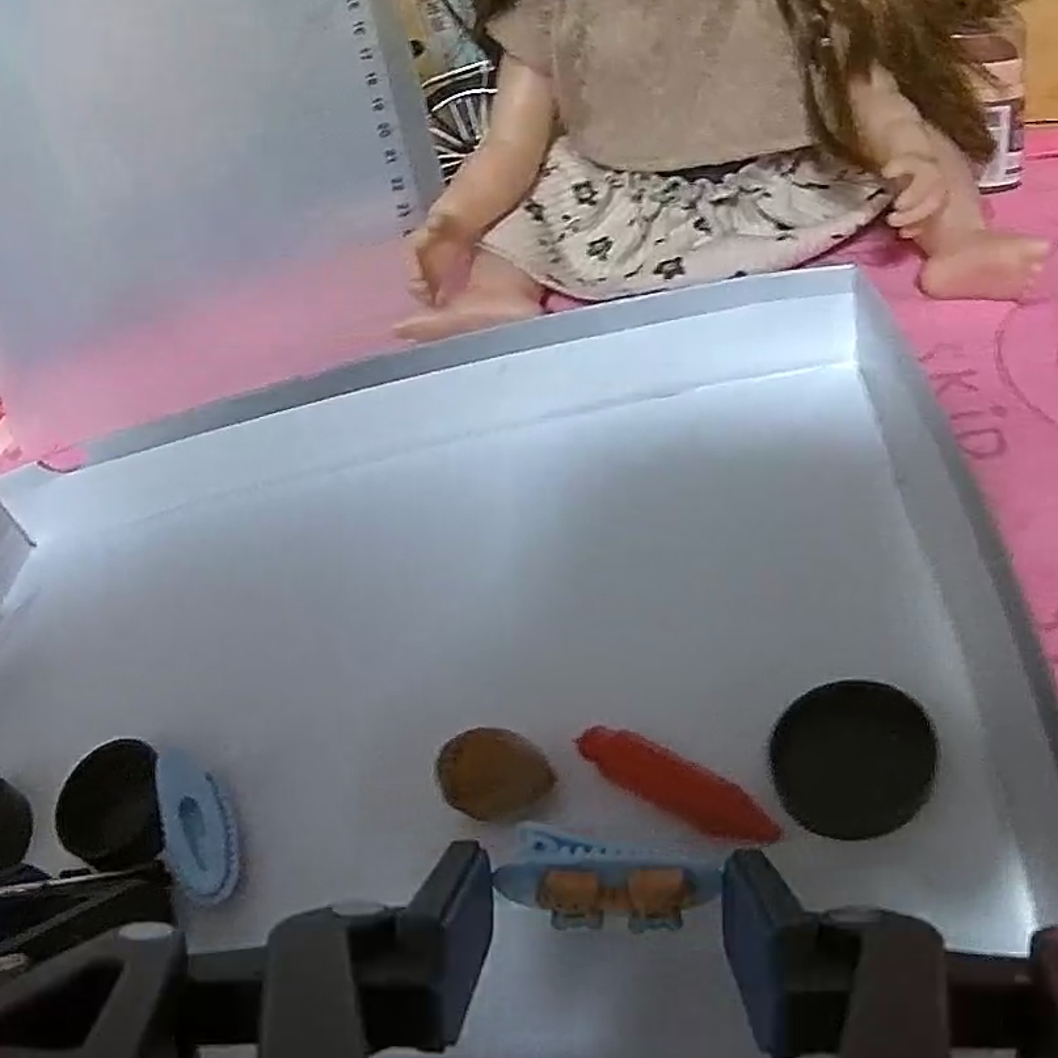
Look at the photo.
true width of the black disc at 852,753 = 3.2cm
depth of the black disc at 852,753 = 18.5cm
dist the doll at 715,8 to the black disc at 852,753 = 23.7cm
